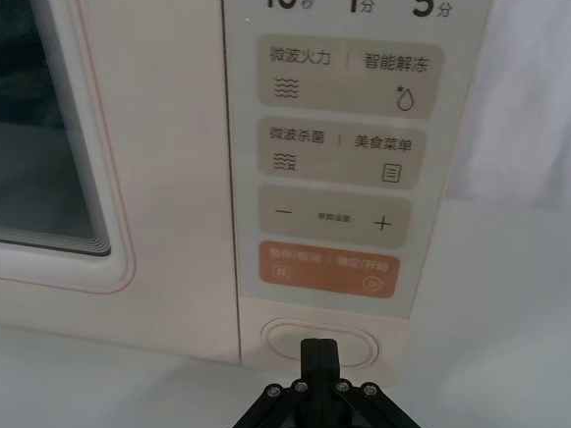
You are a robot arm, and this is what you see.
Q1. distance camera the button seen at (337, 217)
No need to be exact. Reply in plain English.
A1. I'd say 6 in.

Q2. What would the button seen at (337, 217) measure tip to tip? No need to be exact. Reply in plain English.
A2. I'd say 2 in.

